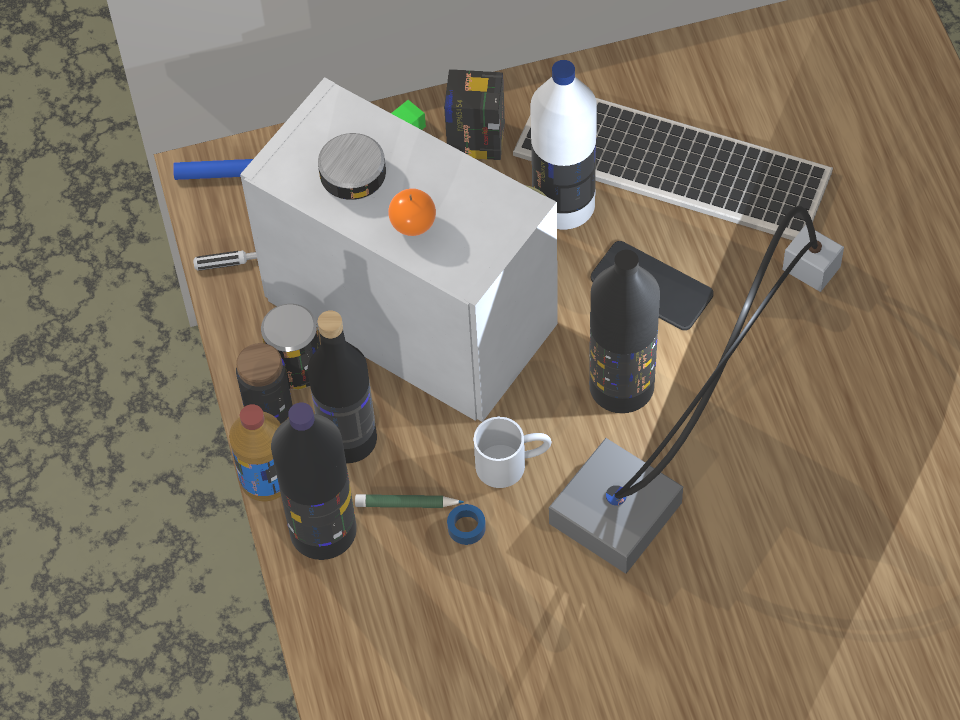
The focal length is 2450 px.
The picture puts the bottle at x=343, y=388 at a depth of 10 feet.
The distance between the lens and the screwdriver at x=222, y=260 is 11 feet.
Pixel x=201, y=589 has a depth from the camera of 14 feet.
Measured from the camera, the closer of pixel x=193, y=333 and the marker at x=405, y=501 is the marker at x=405, y=501.
